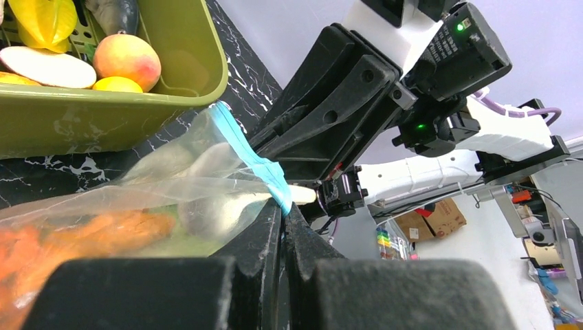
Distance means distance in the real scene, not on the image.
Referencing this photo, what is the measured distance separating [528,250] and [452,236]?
63.7 cm

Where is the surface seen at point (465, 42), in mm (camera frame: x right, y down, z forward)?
(130, -91, 213)

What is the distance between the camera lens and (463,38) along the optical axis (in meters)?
0.214

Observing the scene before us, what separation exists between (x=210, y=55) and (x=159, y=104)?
0.409ft

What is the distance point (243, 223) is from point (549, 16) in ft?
2.322

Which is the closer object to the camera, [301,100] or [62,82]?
[301,100]

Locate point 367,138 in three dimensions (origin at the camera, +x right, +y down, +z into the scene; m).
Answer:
(0.060, -0.021, 0.218)

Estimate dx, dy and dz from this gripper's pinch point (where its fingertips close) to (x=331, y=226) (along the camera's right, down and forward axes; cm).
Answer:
(10.5, 11.6, 53.4)

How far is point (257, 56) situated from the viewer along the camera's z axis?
2.392ft

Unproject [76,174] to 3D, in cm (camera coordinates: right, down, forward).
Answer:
(-23.9, 0.8, 33.5)

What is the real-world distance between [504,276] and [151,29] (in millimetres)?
2860

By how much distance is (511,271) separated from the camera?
2279 mm

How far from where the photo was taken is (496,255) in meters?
2.427

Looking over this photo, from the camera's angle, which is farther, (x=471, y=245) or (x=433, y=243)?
(x=433, y=243)

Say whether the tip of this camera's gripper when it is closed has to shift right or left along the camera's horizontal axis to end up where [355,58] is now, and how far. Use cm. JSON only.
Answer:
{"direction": "right", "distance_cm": 4.7}

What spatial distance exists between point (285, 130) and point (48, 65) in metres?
0.269

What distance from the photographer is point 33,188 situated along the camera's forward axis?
30.0 cm

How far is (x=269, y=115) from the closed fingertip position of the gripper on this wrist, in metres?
0.074

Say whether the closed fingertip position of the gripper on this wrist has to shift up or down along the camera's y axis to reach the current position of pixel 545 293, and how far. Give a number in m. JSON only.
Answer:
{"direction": "down", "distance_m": 0.890}

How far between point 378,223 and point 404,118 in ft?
2.147

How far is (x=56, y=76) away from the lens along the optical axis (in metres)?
0.293

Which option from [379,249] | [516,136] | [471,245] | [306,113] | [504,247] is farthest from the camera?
[471,245]

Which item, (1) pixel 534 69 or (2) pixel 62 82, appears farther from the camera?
(1) pixel 534 69

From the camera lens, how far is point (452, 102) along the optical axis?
26.8 cm

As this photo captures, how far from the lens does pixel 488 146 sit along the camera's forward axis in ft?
1.243

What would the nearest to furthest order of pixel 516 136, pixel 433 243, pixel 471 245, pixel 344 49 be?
pixel 344 49
pixel 516 136
pixel 471 245
pixel 433 243

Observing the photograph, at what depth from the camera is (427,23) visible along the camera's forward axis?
0.592 ft
